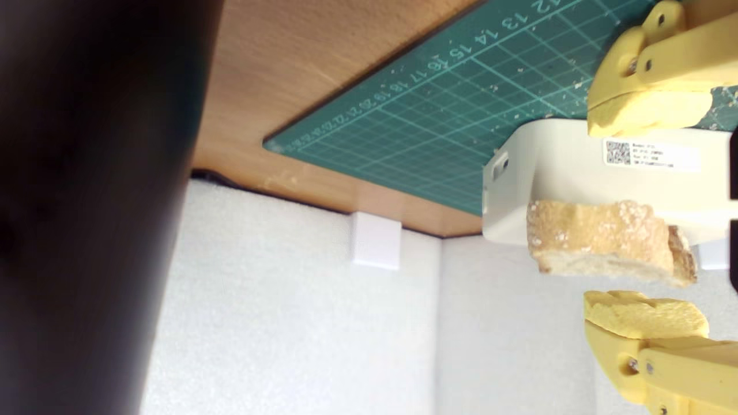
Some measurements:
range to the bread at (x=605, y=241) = 21 centimeters
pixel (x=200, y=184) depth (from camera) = 44 centimeters
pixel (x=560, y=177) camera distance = 25 centimeters
